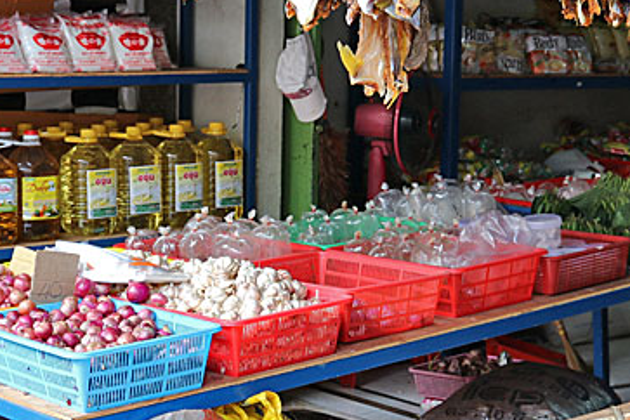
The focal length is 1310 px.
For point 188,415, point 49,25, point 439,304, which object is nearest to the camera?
point 188,415

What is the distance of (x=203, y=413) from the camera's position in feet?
10.4

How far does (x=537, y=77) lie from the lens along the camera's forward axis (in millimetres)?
6231

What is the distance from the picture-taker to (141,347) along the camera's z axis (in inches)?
114

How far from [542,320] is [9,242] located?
1983mm

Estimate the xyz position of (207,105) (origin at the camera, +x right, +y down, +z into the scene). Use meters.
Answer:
(-0.46, -0.45, 5.61)

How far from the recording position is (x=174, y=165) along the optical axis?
5.05m

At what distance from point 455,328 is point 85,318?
109cm

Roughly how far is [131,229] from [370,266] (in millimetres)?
841

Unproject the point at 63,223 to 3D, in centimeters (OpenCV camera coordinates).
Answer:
(-96, 5, 496)

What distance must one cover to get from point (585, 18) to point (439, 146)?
10.6ft

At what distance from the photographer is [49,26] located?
16.1 ft

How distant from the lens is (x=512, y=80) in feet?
20.2

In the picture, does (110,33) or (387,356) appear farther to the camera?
(110,33)

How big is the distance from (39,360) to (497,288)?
147 cm

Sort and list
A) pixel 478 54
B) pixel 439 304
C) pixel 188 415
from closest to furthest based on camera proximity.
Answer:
pixel 188 415
pixel 439 304
pixel 478 54

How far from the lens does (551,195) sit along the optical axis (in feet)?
15.5

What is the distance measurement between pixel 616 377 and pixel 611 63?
1.65 metres

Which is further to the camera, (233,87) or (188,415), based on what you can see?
(233,87)

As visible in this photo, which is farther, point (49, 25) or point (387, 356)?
point (49, 25)

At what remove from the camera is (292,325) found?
10.5 feet

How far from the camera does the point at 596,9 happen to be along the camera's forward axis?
9.06 ft

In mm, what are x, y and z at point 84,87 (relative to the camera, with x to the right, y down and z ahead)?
(-901, -477, 5060)
